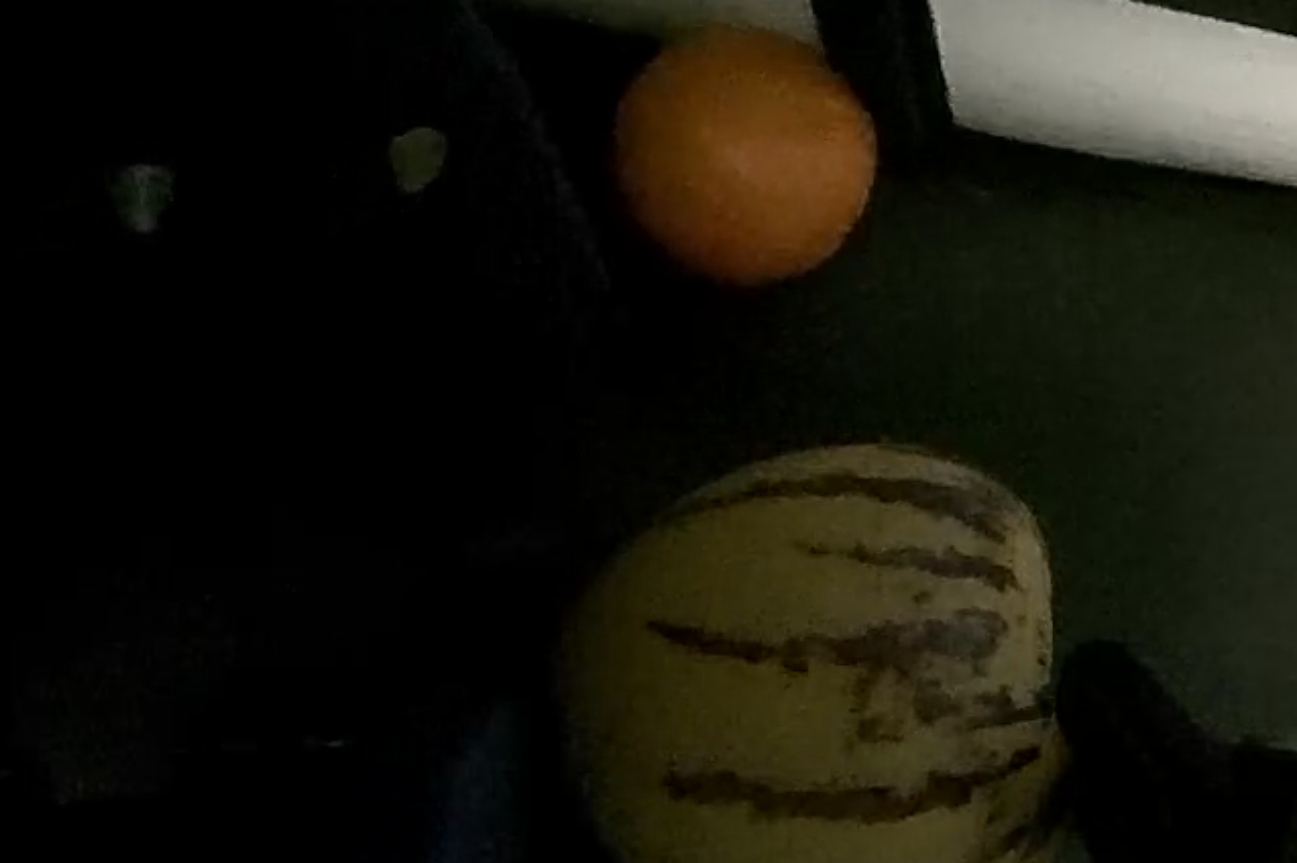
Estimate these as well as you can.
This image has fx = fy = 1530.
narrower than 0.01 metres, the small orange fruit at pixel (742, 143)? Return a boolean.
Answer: False
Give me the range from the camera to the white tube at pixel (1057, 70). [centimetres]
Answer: 21.2
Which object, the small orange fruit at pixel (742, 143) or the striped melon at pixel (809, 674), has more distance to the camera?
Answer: small orange fruit
